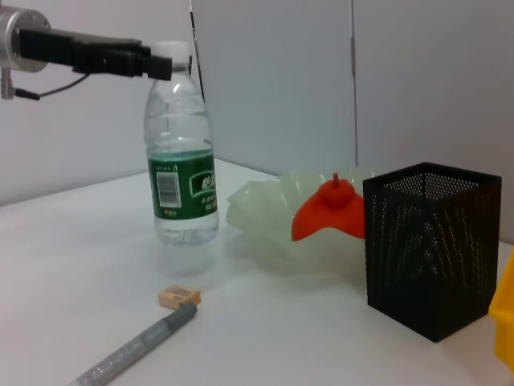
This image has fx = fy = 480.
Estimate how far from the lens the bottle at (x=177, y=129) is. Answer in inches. Looks like 17 inches.
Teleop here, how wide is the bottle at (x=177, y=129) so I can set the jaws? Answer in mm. I'd say 59 millimetres.
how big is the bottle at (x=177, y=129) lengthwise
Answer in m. About 0.19 metres.
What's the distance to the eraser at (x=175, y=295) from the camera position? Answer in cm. About 43 centimetres from the camera.
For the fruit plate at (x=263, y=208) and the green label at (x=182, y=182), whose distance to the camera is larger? Probably the fruit plate.
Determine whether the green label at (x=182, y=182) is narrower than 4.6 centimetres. No
